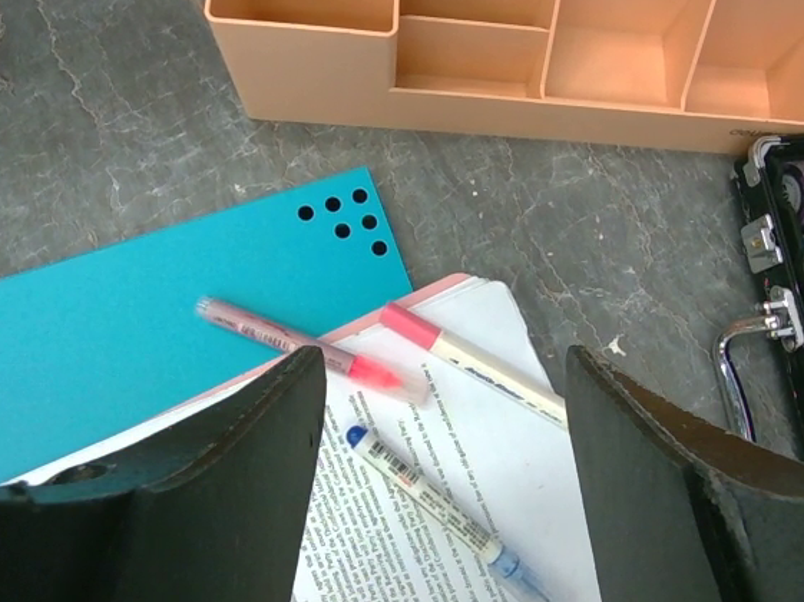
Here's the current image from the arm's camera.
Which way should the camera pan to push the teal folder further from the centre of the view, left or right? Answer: Right.
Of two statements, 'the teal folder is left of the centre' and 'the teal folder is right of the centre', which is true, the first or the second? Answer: The first.
